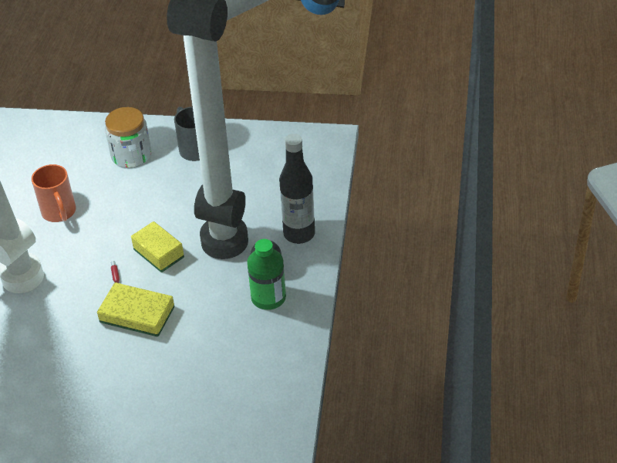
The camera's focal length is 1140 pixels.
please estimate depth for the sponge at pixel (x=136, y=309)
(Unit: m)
Roughly 1.99 meters from the viewpoint.

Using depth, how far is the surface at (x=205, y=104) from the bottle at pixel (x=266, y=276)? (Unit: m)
Just about 0.31 meters.

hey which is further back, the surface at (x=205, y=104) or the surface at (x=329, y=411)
The surface at (x=329, y=411) sits farther back.

